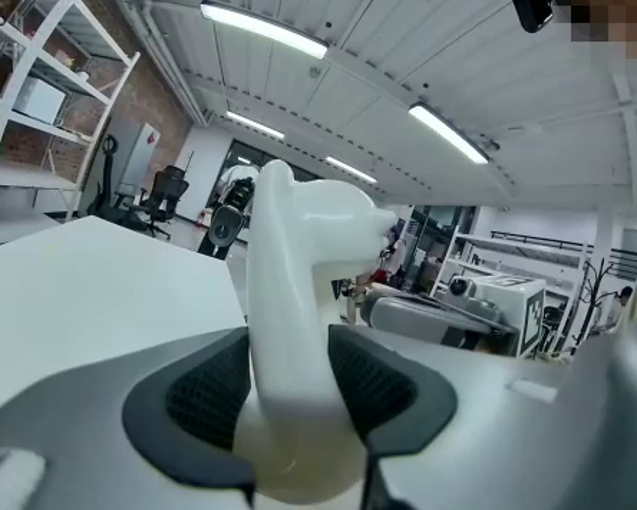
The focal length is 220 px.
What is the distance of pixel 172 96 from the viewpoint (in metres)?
2.970

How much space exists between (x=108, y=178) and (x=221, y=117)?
3.603 m

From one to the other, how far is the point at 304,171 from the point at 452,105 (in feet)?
10.911

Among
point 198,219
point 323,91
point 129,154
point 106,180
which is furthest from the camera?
point 198,219

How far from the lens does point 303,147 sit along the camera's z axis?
14.550 ft

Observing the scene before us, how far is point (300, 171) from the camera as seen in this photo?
470.5 centimetres

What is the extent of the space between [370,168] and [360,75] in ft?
9.338

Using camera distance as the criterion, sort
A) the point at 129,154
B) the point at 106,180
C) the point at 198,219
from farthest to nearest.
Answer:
the point at 198,219 → the point at 129,154 → the point at 106,180

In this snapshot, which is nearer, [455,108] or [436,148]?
[455,108]

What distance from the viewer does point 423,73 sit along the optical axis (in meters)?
1.752

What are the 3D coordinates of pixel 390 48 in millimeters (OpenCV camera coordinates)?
(792, -2013, 1556)

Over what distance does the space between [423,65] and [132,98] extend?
3867mm

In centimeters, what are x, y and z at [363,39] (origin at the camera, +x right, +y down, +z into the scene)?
(52.3, -212.2, 154.7)

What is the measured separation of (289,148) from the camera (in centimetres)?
445.8

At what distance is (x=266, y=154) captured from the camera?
14.354ft

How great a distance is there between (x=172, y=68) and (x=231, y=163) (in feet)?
7.541

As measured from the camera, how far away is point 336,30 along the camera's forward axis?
1515 millimetres

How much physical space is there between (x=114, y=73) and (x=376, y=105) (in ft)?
11.623

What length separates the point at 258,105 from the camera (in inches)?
136.56

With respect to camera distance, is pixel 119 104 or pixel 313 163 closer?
pixel 119 104

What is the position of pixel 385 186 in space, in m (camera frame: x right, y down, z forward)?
(1.634, -1.627, 4.981)

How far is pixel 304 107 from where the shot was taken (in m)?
3.290

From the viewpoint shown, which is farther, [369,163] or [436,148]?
[369,163]
